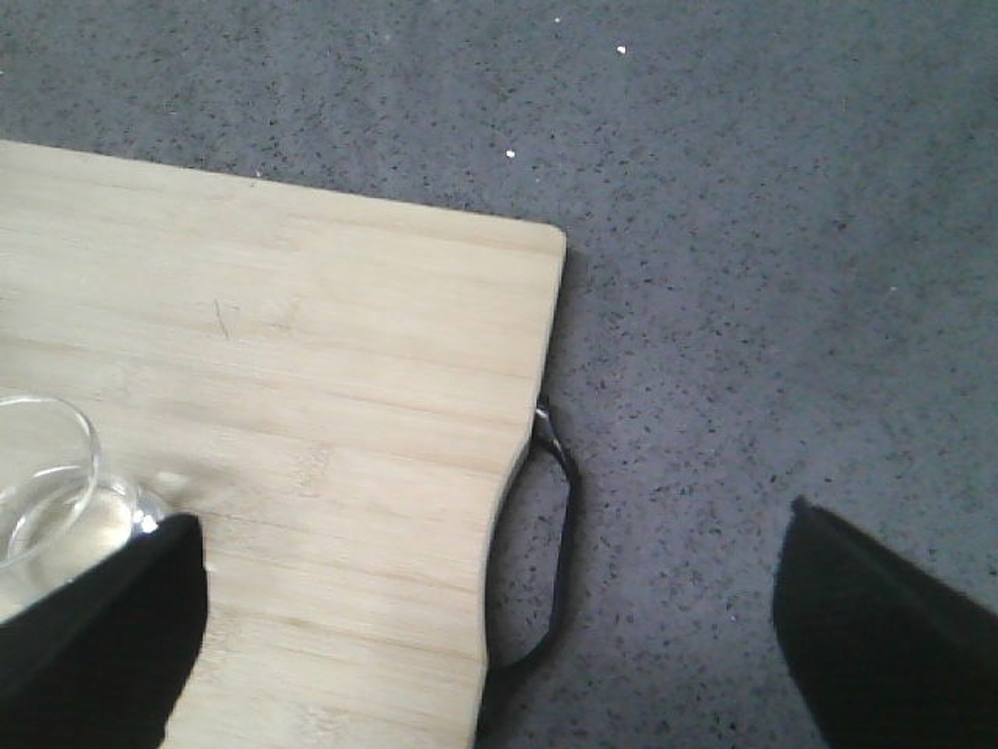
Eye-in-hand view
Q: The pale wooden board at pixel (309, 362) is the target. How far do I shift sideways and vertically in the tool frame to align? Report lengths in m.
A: left: 0.070, then down: 0.030
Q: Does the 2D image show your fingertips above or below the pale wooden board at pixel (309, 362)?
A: below
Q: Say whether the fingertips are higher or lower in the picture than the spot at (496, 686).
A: higher
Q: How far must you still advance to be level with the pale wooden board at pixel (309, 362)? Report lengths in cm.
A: 16.6
